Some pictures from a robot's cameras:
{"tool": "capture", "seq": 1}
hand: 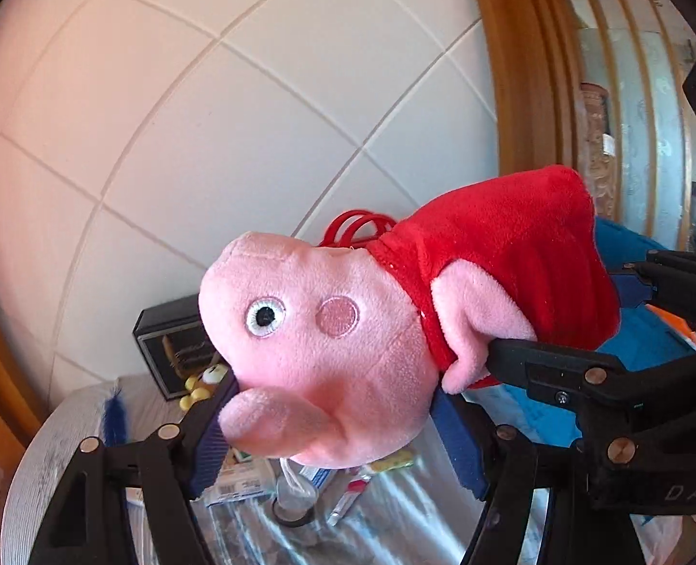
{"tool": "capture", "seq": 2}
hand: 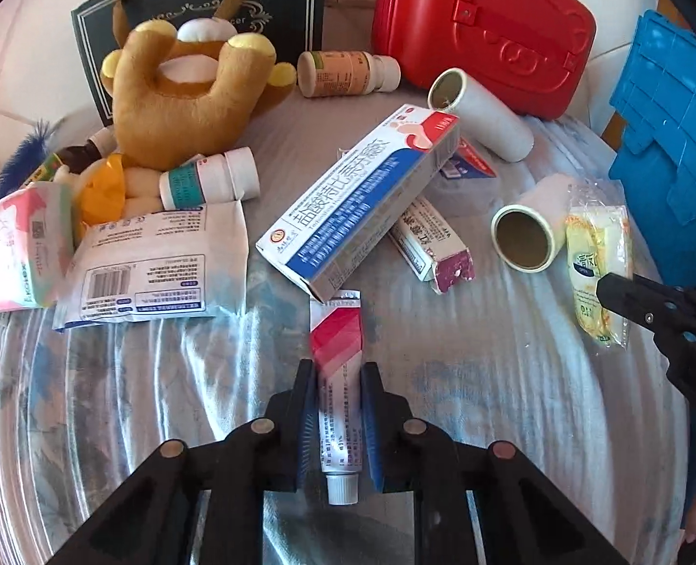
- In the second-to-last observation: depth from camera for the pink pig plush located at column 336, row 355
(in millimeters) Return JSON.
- {"estimate_mm": 93}
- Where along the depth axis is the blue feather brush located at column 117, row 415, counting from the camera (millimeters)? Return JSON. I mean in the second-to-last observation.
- {"estimate_mm": 431}
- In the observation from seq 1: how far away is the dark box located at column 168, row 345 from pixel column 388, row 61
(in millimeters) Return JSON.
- {"estimate_mm": 806}
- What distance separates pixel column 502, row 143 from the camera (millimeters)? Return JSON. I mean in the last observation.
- {"estimate_mm": 211}
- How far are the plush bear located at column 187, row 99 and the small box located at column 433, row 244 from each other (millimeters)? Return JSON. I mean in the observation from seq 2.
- {"estimate_mm": 162}
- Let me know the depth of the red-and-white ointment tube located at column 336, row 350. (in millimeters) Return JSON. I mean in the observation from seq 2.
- {"estimate_mm": 122}
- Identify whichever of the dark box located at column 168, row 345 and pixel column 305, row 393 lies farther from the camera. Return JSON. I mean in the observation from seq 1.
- {"estimate": "dark box located at column 168, row 345"}
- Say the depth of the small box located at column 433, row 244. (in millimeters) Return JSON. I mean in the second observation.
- {"estimate_mm": 150}
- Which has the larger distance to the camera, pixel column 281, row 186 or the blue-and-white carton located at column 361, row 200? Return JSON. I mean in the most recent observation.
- {"estimate": "pixel column 281, row 186"}
